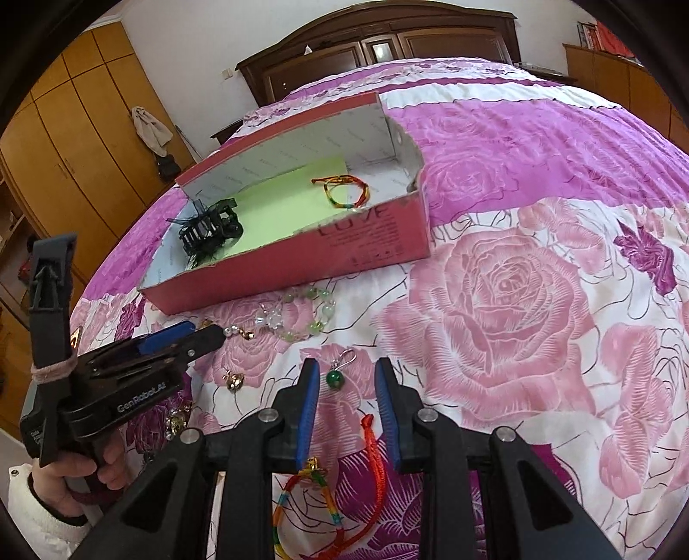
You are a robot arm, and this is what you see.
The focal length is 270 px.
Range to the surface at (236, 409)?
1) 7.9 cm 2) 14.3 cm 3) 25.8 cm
2)
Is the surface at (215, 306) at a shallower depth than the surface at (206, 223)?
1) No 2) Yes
2)
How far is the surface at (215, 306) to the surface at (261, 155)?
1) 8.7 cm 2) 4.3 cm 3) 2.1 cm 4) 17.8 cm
4)
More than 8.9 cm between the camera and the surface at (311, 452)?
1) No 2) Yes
2)
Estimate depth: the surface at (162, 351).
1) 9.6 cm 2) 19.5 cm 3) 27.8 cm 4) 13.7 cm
4)
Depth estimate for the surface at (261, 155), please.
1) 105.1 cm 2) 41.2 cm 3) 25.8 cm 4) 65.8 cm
3)
